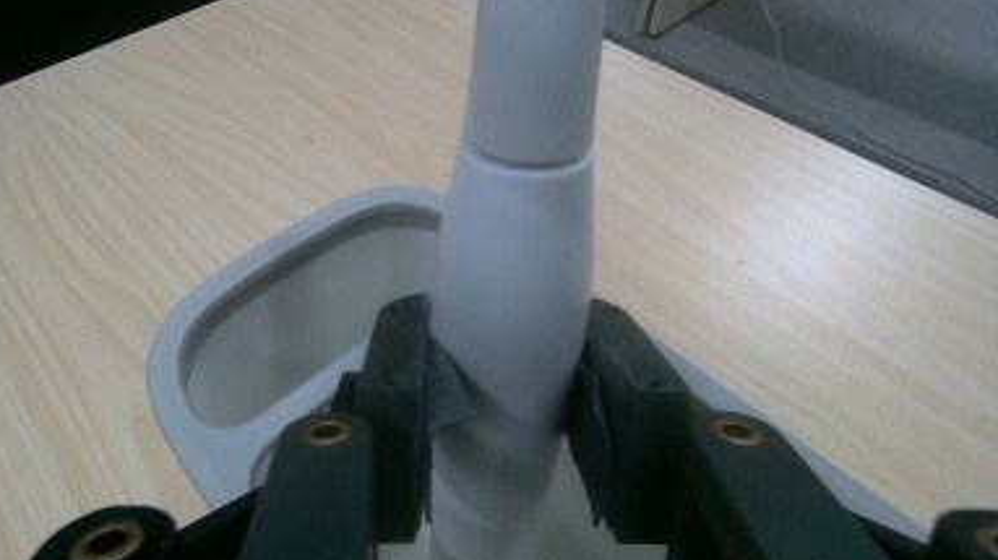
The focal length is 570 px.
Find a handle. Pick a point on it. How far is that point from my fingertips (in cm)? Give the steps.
Where the fingertips would meet: pixel (489, 335), depth ~ 11.2 cm
Handle: pixel (519, 186), depth ~ 7.4 cm
Ahead = object depth - fingertip depth = 7.4 - 11.2 = -3.8 cm
Right of the fingertips ~ 0.1 cm
Down from the fingertips ~ -2.2 cm
Distance = sqrt(ahead**2 + right**2 + down**2) = sqrt((-3.8)**2 + 0.1**2 + (-2.2)**2) = 4.4 cm
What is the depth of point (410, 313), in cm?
9.3
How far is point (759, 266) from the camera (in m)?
0.261
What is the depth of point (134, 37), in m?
0.387
